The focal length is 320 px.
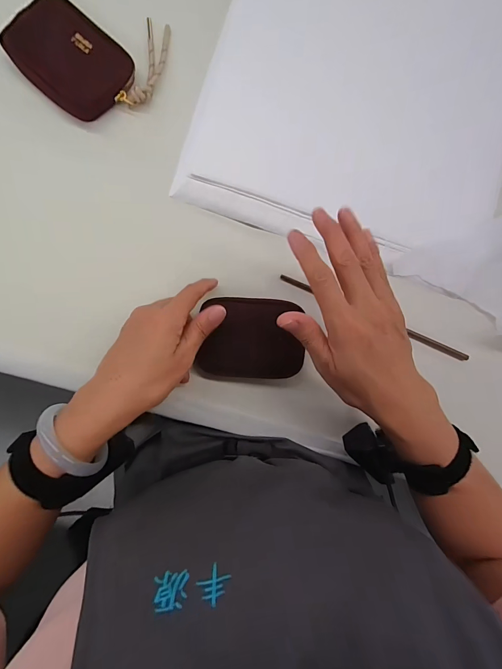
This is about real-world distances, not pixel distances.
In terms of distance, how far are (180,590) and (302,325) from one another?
0.578 feet

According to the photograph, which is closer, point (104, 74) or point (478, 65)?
point (104, 74)

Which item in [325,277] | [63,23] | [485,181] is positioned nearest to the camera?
[325,277]

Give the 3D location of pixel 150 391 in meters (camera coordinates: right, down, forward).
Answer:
(-0.080, 0.045, 0.257)

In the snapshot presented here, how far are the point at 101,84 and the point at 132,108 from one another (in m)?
0.03

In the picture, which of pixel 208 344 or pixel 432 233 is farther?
pixel 432 233

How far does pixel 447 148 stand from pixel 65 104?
1.402ft

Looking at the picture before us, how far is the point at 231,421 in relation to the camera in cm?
36.9

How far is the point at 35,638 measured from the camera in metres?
0.17

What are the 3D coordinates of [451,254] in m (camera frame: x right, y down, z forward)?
(0.242, -0.097, 0.390)

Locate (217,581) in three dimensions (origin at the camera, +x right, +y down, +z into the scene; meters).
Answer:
(-0.017, 0.127, 0.166)

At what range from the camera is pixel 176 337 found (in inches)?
10.78

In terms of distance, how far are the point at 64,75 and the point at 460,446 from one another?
511mm

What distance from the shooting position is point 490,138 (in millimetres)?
379

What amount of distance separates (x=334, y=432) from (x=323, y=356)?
0.14m

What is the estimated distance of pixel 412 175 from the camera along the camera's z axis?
1.331ft

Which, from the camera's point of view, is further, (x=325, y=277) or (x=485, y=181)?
(x=485, y=181)

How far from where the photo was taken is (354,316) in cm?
23.9

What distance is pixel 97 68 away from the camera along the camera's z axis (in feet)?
1.07

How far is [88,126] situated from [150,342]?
0.824 feet

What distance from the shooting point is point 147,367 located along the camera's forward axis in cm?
25.7

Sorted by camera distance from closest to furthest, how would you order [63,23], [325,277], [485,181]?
[325,277] < [63,23] < [485,181]

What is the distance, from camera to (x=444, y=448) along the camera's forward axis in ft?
0.89
